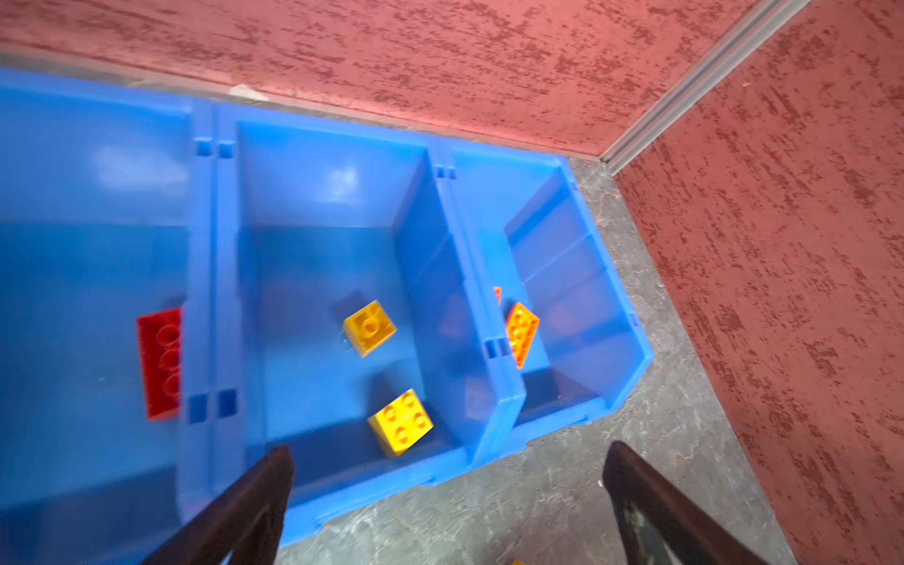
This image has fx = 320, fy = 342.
Input: If the red lego @ column 161, row 324 should be pushed toward the yellow lego @ column 400, row 424, do the fingers go on its right or left side in the camera image?
Output: left
Input: From the camera's view, which of left or right makes the statement 'the red lego @ column 161, row 324 lies to the ___ of the yellow lego @ column 400, row 424' true?
Output: left
